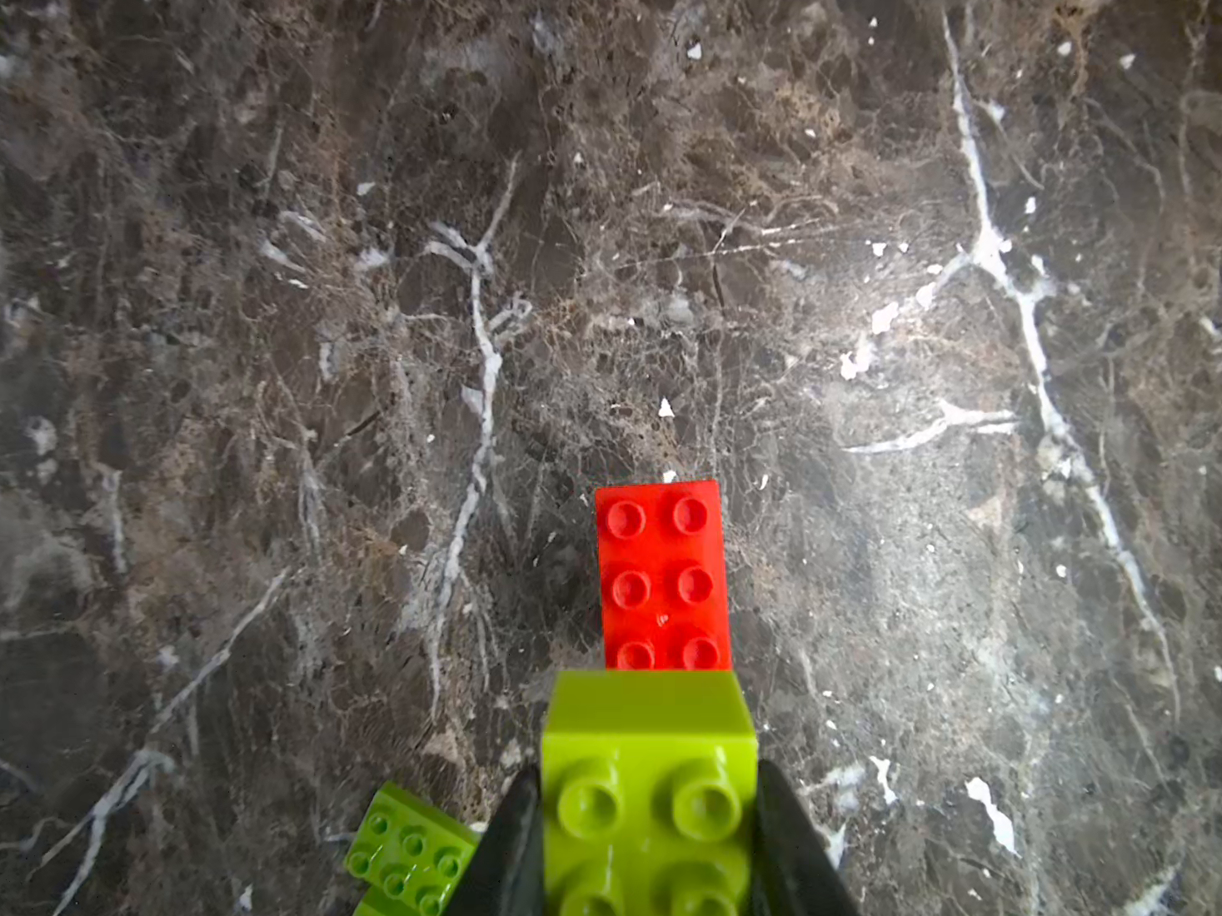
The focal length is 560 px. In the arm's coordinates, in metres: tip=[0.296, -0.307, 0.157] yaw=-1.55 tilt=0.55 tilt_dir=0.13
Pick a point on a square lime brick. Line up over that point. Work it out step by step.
Square lime brick: at (651, 753)
Going straight down, the gripper lands at: (635, 787)
Gap right in the picture ≈ 0.003 m
Gap up in the picture ≈ 0.012 m
Picture right, in the arm's axes = (cos(yaw), sin(yaw)) = (cos(-1.55), sin(-1.55)) = (0.021, -1.000)
Picture up, in the arm's axes = (-sin(yaw), cos(yaw)) = (1.000, 0.021)
Move = gap right × picture right + gap up × picture up = 0.003 × (0.021, -1.000) + 0.012 × (1.000, 0.021) = (0.012, -0.003) m
Goal = tip + move = (0.296, -0.307) + (0.012, -0.003) = (0.308, -0.310) m
Length of the move = √(0.012² + (-0.003)²) = 0.012 m
Lined up already (within 0.02 m)? 0.012 < 0.02, so yes
